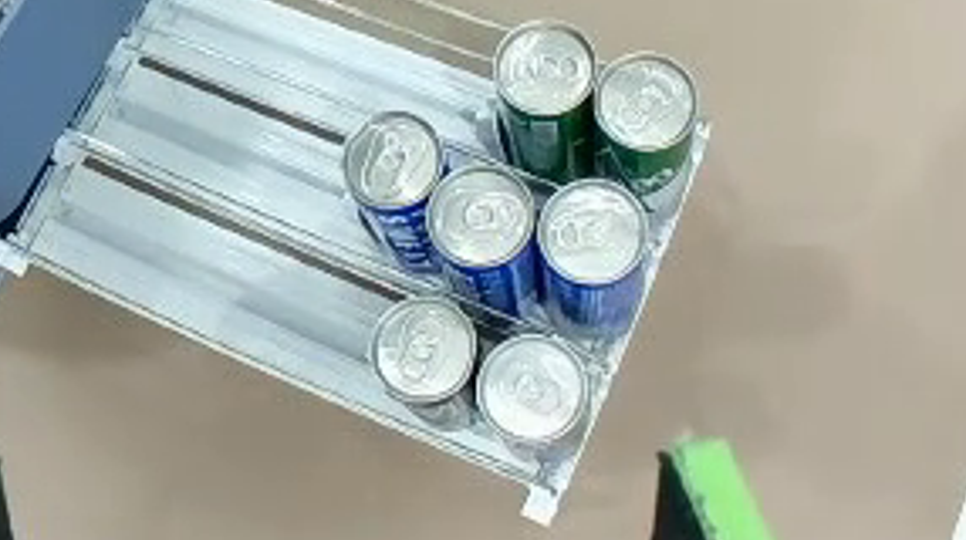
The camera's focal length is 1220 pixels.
3D distance between the blue beverage can @ (x=484, y=204) and the dark can @ (x=393, y=153) (inches):
2
the dark can @ (x=393, y=153) z-depth (inches):
23
